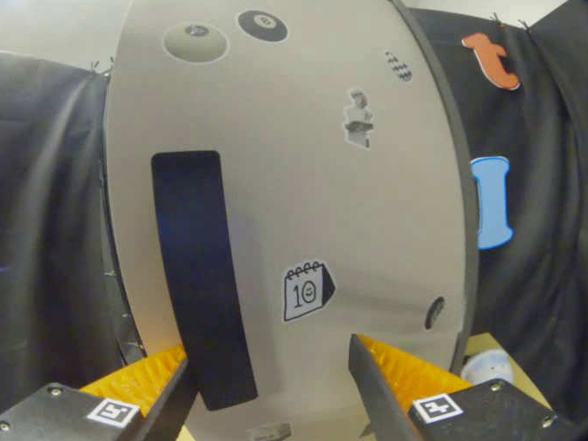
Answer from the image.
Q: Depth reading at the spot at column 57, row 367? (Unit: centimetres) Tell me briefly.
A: Roughly 46.9 centimetres.
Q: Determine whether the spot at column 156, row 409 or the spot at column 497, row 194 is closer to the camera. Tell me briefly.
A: Going with the spot at column 156, row 409.
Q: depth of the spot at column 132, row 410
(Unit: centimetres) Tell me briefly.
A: It's about 6.2 centimetres away.
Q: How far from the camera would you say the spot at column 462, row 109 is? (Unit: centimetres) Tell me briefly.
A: Somewhere near 70.7 centimetres.
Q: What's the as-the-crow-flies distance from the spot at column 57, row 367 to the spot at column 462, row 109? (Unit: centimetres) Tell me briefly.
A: Roughly 146.7 centimetres.
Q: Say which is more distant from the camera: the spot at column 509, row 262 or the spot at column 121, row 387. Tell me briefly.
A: My answer is the spot at column 509, row 262.
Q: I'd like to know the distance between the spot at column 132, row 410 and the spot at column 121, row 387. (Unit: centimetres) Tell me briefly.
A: I get 2.5 centimetres.
